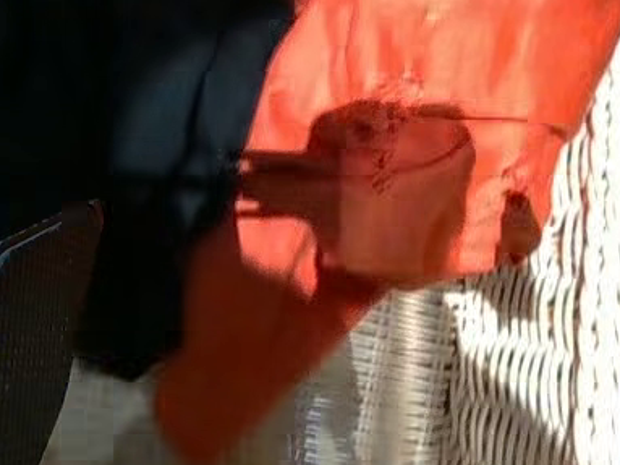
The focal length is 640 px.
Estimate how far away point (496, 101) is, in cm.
18.2
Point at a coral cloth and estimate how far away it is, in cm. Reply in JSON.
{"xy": [441, 60], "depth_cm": 17.8}
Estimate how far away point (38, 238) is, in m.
0.086
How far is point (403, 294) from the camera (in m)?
0.239
